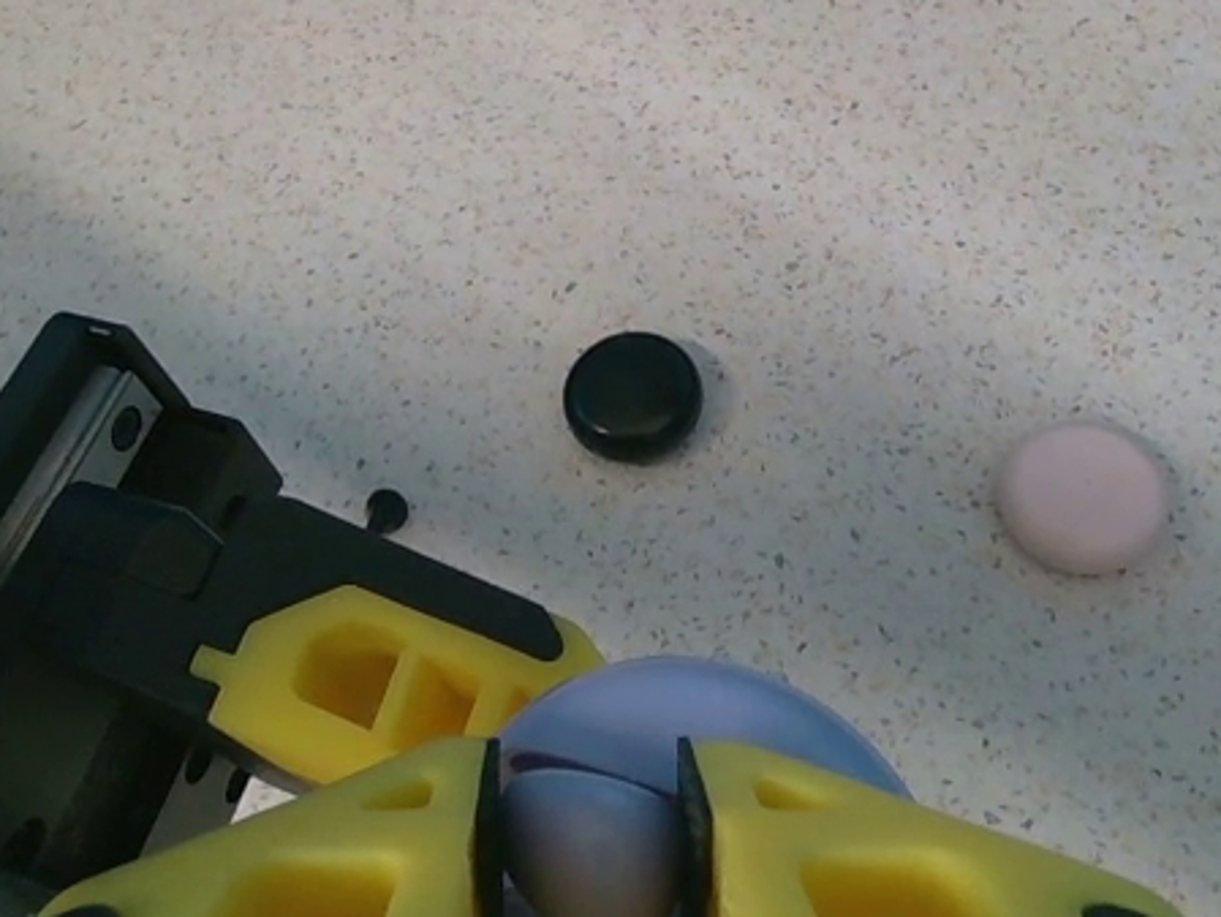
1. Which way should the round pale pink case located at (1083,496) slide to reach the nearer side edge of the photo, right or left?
right
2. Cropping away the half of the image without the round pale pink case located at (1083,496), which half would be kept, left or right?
right
